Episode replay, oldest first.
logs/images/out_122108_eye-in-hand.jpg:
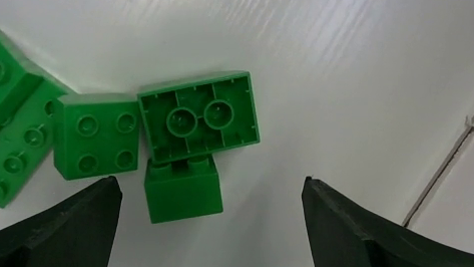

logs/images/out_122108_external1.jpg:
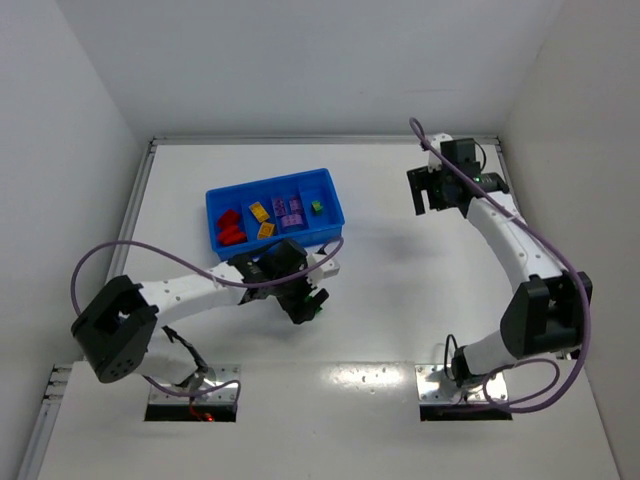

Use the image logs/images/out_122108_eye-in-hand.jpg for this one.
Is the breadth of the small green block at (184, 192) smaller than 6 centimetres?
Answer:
yes
